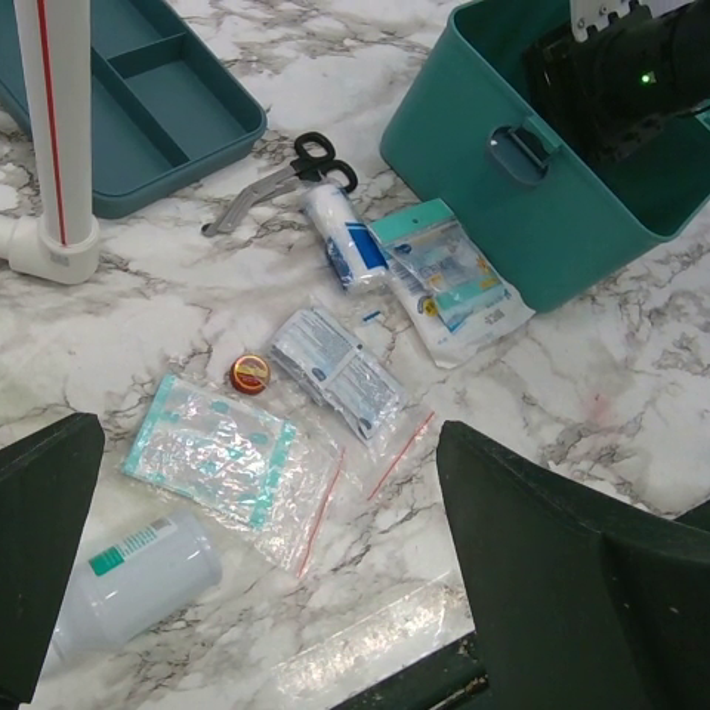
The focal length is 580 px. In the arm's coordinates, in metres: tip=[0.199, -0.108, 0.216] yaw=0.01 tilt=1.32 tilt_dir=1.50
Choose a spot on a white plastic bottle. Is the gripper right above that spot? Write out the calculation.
White plastic bottle: pixel (138, 574)
Going straight down, the gripper lands at: (175, 531)
Error right in the image ≈ -0.016 m
Error up in the image ≈ -0.022 m
Image right, in the arm's axes = (cos(yaw), sin(yaw)) = (cos(0.01), sin(0.01)) = (1.000, 0.010)
Image up, in the arm's axes = (-sin(yaw), cos(yaw)) = (-0.010, 1.000)
Move = error right * image right + error up * image up = -0.016 * (1.000, 0.010) + (-0.022) * (-0.010, 1.000) = (-0.016, -0.022) m
New position = tip + move = (0.199, -0.108) + (-0.016, -0.022) = (0.183, -0.130) m
Length of the move = sqrt((-0.016)^2 + (-0.022)^2) = 0.027 m
Lined up (within 0.02 m)? 0.027 >= 0.02, so no
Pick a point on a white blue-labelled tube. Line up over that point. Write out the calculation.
White blue-labelled tube: pixel (343, 235)
Going straight down, the gripper lands at: (175, 531)
Error right in the image ≈ 0.104 m
Error up in the image ≈ 0.211 m
Image right, in the arm's axes = (cos(yaw), sin(yaw)) = (cos(0.01), sin(0.01)) = (1.000, 0.010)
Image up, in the arm's axes = (-sin(yaw), cos(yaw)) = (-0.010, 1.000)
Move = error right * image right + error up * image up = 0.104 * (1.000, 0.010) + 0.211 * (-0.010, 1.000) = (0.102, 0.212) m
New position = tip + move = (0.199, -0.108) + (0.102, 0.212) = (0.301, 0.104) m
Length of the move = sqrt(0.102^2 + 0.212^2) = 0.235 m
Lined up before moving (within 0.02 m)? 0.235 >= 0.02, so no
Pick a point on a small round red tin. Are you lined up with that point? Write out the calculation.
Small round red tin: pixel (249, 374)
Going straight down, the gripper lands at: (175, 531)
Error right in the image ≈ 0.043 m
Error up in the image ≈ 0.105 m
Image right, in the arm's axes = (cos(yaw), sin(yaw)) = (cos(0.01), sin(0.01)) = (1.000, 0.010)
Image up, in the arm's axes = (-sin(yaw), cos(yaw)) = (-0.010, 1.000)
Move = error right * image right + error up * image up = 0.043 * (1.000, 0.010) + 0.105 * (-0.010, 1.000) = (0.042, 0.105) m
New position = tip + move = (0.199, -0.108) + (0.042, 0.105) = (0.241, -0.003) m
Length of the move = sqrt(0.042^2 + 0.105^2) = 0.113 m
Lined up (within 0.02 m)? 0.113 >= 0.02, so no
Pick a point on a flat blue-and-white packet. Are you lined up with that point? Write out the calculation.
Flat blue-and-white packet: pixel (450, 278)
Going straight down, the gripper lands at: (175, 531)
Error right in the image ≈ 0.187 m
Error up in the image ≈ 0.190 m
Image right, in the arm's axes = (cos(yaw), sin(yaw)) = (cos(0.01), sin(0.01)) = (1.000, 0.010)
Image up, in the arm's axes = (-sin(yaw), cos(yaw)) = (-0.010, 1.000)
Move = error right * image right + error up * image up = 0.187 * (1.000, 0.010) + 0.190 * (-0.010, 1.000) = (0.185, 0.192) m
New position = tip + move = (0.199, -0.108) + (0.185, 0.192) = (0.384, 0.084) m
Length of the move = sqrt(0.185^2 + 0.192^2) = 0.267 m
Lined up (within 0.02 m)? 0.267 >= 0.02, so no
